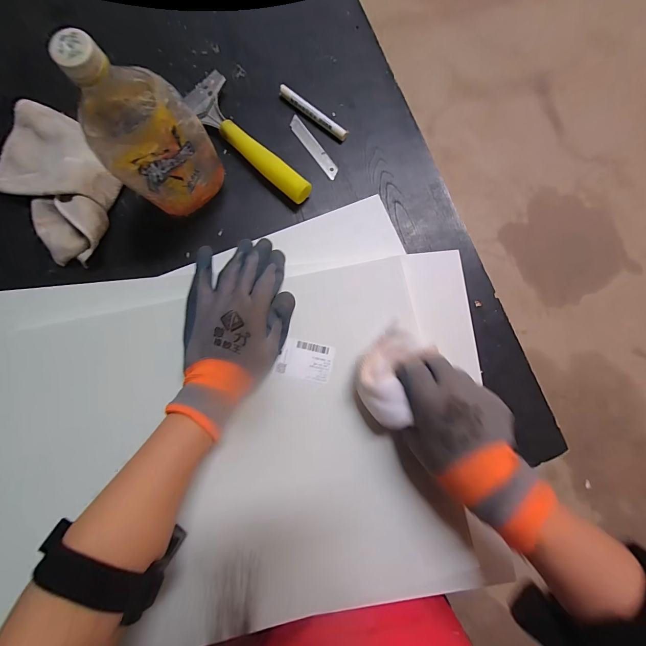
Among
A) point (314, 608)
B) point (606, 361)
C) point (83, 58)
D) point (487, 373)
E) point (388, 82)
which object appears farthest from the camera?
point (606, 361)

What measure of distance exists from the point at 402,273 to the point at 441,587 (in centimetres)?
31.6

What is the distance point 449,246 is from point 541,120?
1.41 m

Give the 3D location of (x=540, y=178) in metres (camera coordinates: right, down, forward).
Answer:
(0.909, -0.604, 1.339)

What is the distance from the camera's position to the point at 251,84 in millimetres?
444

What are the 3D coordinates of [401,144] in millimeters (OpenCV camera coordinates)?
(108, -245, 441)

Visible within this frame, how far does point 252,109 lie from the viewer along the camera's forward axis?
437 mm

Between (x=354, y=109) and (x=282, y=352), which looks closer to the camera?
(x=282, y=352)

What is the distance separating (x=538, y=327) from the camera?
4.204ft

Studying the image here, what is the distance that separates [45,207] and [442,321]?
1.607 ft

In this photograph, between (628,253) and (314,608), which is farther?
(628,253)

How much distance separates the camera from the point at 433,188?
1.436 feet

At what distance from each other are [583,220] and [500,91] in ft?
2.08

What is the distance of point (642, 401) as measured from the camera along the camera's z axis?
129.3 centimetres

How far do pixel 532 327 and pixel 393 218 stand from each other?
1.14m

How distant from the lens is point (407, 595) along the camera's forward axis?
12.08 inches

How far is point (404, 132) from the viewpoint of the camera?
1.456 ft

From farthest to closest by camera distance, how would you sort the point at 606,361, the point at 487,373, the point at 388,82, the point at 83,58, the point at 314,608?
the point at 606,361 > the point at 388,82 > the point at 487,373 > the point at 314,608 > the point at 83,58

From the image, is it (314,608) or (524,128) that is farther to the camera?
(524,128)

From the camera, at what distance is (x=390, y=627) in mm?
311

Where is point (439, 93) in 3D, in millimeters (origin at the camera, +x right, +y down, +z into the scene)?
(482, -949, 1326)

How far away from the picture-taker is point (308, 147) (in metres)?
0.44

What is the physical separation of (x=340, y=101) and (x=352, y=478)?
0.48 meters
